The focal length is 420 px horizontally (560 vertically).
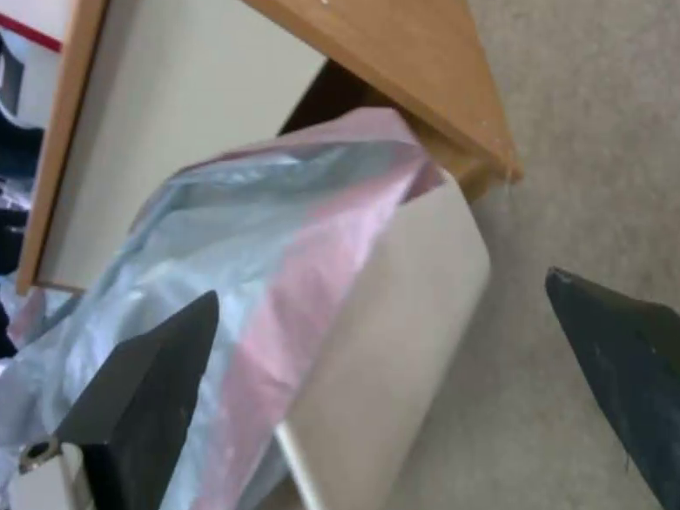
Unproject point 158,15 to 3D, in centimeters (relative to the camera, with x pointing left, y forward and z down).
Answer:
(13.1, 30.9, -13.0)

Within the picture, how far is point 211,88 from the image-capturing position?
0.365m

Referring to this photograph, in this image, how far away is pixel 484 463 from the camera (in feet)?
1.659

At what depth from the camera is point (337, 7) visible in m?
0.380

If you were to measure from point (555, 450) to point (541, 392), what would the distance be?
4.7 centimetres

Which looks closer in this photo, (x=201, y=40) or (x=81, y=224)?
(x=201, y=40)

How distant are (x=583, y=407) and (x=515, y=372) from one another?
0.247ft

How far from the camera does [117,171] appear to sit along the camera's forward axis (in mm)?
402

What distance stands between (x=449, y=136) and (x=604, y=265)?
18.6 centimetres

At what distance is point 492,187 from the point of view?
0.534m

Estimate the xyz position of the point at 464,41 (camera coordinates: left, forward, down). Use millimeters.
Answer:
(-166, 560, -214)

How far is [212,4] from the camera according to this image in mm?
315

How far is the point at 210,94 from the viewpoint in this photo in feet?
1.211

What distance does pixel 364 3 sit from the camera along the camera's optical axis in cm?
41.8

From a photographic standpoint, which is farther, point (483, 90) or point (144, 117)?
point (483, 90)

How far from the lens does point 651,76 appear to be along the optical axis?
41.1 centimetres

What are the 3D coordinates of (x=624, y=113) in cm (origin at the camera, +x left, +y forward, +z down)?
(-29.2, 42.5, -10.9)

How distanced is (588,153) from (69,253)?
568 mm

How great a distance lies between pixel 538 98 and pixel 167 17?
416 millimetres

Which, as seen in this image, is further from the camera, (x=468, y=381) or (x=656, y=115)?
(x=468, y=381)

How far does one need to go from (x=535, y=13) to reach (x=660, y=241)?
0.274m
